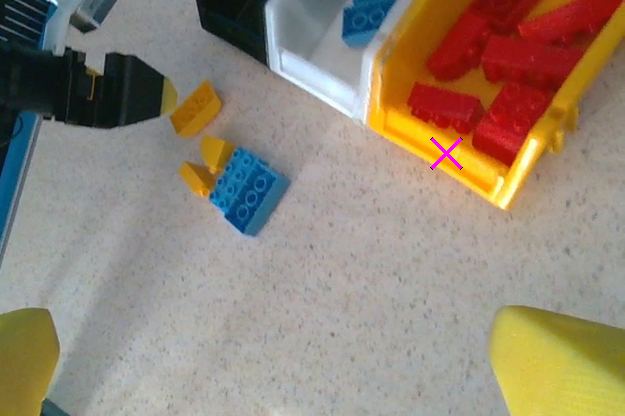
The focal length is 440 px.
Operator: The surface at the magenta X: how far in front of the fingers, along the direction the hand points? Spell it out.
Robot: eight inches
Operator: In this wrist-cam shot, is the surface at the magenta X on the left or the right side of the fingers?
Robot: right
